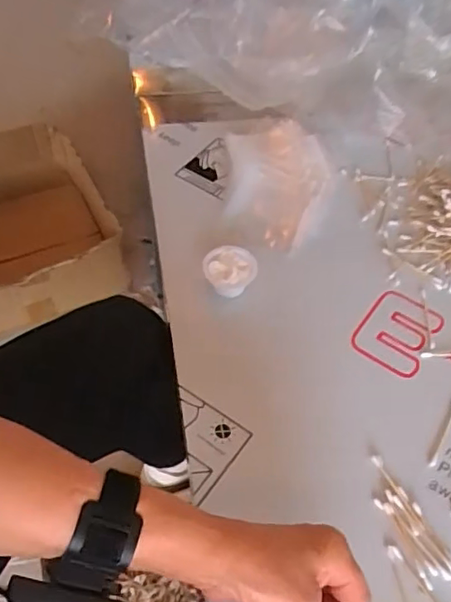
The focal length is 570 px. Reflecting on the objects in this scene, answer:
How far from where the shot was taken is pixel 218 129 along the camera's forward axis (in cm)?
73.2

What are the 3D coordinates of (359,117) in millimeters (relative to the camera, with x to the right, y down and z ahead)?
(168, -228, 749)

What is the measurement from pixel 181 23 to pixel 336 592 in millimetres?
809

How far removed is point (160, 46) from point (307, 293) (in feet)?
1.53

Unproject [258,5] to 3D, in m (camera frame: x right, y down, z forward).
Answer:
(0.044, -0.398, 0.818)

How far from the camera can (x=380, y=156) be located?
758mm

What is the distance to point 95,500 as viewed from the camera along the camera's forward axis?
12.03 inches

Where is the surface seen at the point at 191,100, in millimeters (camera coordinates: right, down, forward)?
(-47, -266, 793)

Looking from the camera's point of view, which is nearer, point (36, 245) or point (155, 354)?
point (155, 354)

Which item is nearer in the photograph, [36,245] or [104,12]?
[104,12]

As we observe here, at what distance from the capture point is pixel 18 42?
5.314 ft

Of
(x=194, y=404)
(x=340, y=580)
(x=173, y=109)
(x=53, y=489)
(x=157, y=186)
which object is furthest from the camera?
(x=173, y=109)

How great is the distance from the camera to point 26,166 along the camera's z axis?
120.9 centimetres

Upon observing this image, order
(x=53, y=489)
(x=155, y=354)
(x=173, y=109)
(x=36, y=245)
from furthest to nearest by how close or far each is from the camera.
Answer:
(x=36, y=245) → (x=173, y=109) → (x=155, y=354) → (x=53, y=489)

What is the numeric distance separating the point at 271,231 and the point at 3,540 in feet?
1.49

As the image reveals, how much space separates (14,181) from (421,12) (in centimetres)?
82.6

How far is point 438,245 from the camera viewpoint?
0.63m

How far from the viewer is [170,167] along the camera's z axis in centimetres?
69.5

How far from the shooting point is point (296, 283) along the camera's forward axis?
0.62m

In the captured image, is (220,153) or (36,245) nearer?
(220,153)

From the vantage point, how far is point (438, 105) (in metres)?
0.78

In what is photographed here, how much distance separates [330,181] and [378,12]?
287mm

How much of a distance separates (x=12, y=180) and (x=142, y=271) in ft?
1.13
